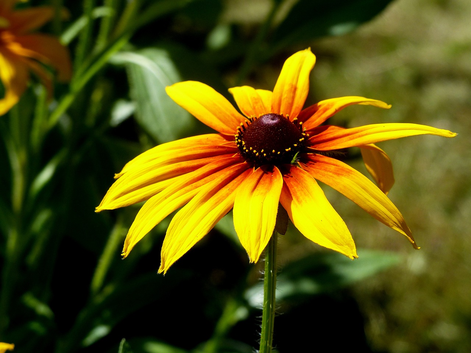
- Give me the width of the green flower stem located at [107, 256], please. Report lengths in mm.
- roughly 4 millimeters
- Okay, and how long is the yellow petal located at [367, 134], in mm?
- around 36 millimeters
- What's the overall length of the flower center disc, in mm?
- I'd say 18 millimeters.
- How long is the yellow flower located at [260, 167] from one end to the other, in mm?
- My estimate is 88 millimeters.
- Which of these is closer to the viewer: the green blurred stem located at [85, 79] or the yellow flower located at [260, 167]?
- Should be the yellow flower.
